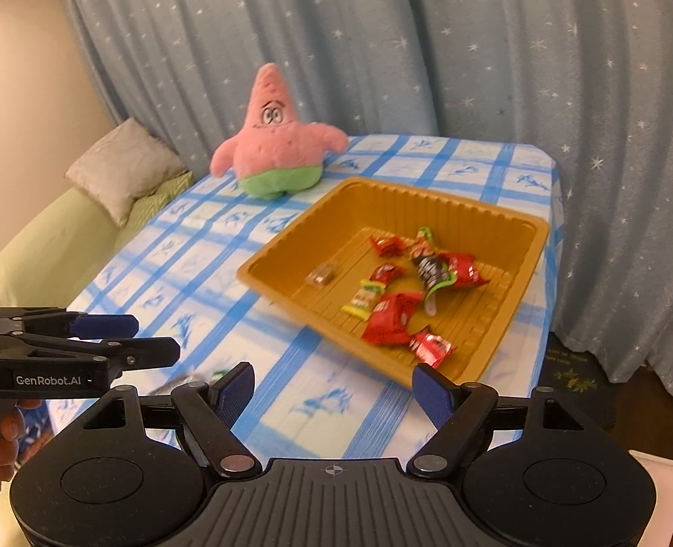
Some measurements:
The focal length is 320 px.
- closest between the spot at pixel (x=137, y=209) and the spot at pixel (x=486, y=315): the spot at pixel (x=486, y=315)
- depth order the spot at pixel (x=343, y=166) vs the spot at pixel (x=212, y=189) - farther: the spot at pixel (x=212, y=189)
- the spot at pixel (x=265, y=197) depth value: 60.6cm
